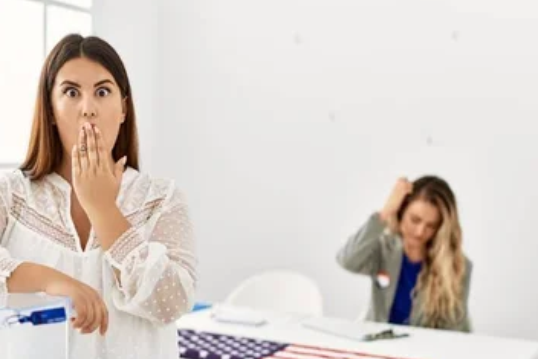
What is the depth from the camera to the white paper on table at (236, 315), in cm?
315.4
